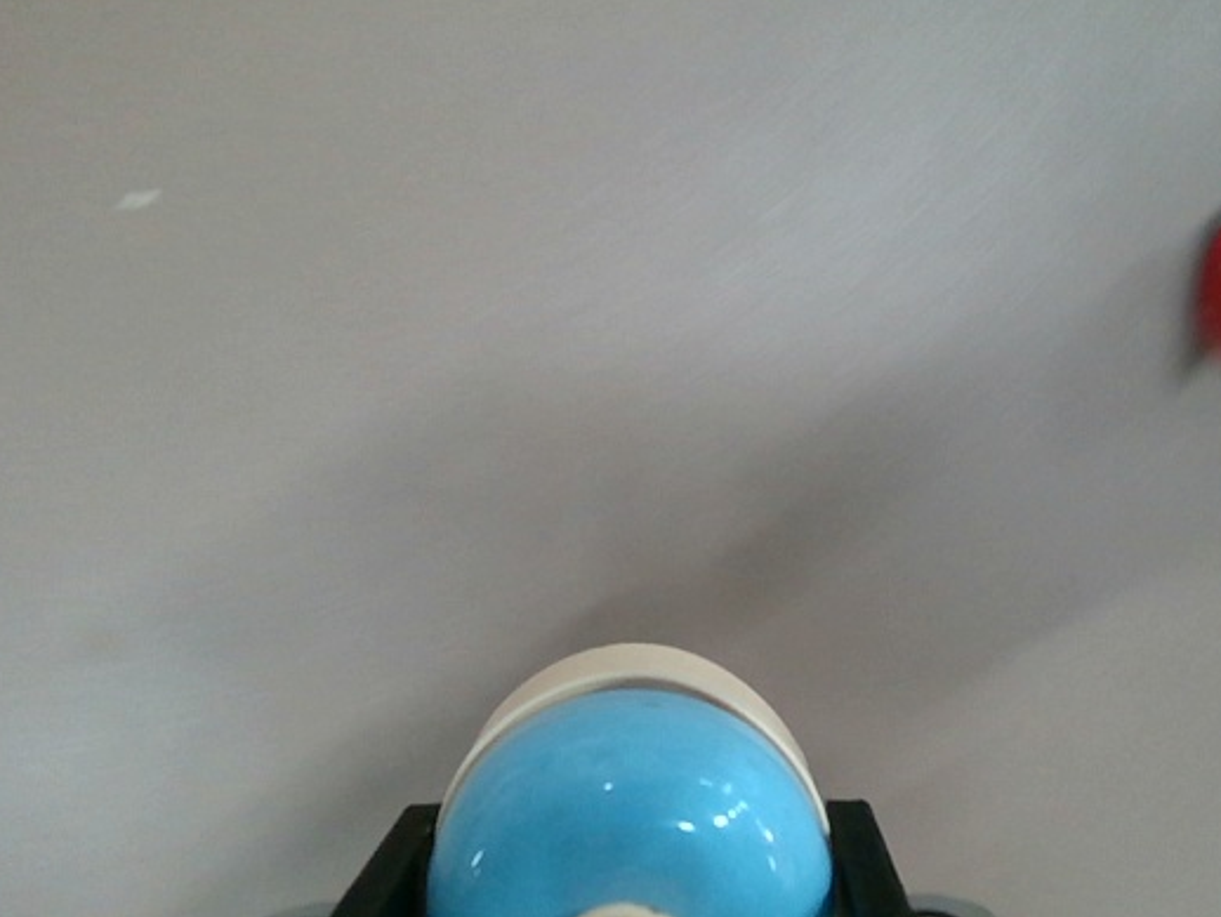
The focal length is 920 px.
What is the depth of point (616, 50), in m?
0.202
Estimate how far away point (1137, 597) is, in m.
0.217
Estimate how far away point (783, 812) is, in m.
0.128
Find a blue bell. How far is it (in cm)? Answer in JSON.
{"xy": [632, 904], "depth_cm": 11.5}
